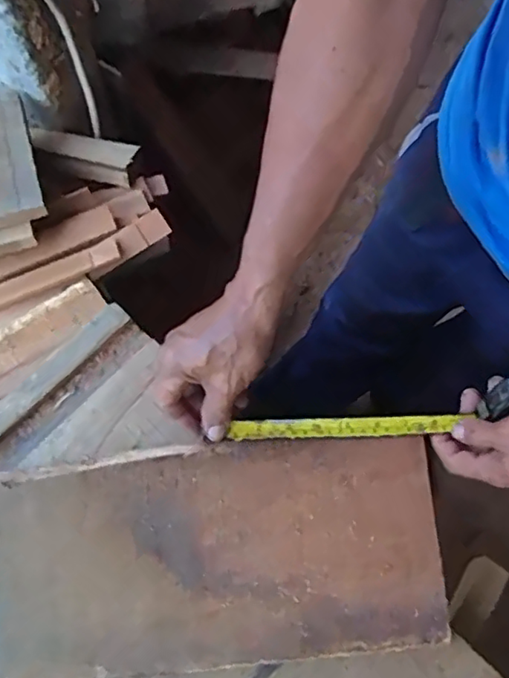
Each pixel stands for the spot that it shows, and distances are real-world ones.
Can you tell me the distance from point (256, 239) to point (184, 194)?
1033mm

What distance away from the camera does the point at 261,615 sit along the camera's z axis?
432 mm

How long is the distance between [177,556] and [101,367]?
19.1 centimetres

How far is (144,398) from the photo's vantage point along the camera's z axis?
1.677 feet

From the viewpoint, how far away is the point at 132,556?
45.5 cm

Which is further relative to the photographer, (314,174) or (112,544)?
(112,544)

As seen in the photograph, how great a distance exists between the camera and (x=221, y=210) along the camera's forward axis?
1462mm

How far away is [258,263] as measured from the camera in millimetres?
407

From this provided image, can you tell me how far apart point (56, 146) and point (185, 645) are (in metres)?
0.67

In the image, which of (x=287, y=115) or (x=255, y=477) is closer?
(x=287, y=115)

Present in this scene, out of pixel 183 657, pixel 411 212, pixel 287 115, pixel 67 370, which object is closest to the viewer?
pixel 287 115

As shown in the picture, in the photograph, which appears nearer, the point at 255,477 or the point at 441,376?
the point at 255,477

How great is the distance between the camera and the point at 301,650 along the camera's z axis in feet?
1.41

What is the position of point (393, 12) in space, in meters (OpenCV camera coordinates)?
(0.080, -0.186, 0.343)

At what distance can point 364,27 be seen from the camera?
34.2 centimetres

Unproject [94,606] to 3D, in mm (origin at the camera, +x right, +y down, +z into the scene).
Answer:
(-127, 213, 440)

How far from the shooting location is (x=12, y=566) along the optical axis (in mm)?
445

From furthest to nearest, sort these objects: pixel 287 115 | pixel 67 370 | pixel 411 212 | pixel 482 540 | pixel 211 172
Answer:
1. pixel 211 172
2. pixel 482 540
3. pixel 411 212
4. pixel 67 370
5. pixel 287 115

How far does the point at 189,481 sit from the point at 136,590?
0.313 feet

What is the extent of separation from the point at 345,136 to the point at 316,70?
0.136 ft

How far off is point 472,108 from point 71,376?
416 mm

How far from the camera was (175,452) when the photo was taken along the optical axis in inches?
18.73

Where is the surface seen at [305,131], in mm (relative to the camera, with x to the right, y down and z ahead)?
(32, -130, 372)
